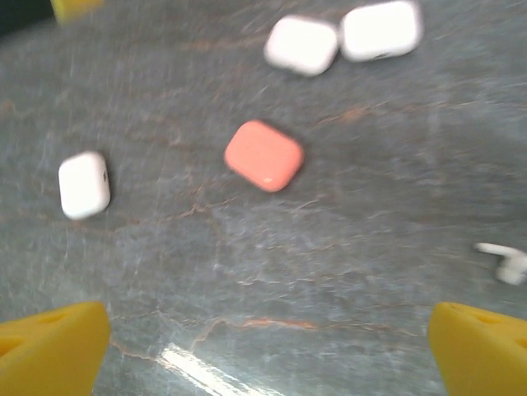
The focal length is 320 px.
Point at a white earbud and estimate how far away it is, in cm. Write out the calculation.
Location: (506, 264)
Edge pixels: (497, 278), (503, 246)
Size in pixels = sqrt((503 - 497)^2 + (278 - 246)^2) = 33 px
Actual size: about 2.2 cm
Depth = focal length * actual size / size in pixels = 320 * 2.2 / 33 = 21.3 cm
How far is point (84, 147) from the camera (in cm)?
32.2
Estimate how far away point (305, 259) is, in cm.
24.5
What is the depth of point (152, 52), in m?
0.329
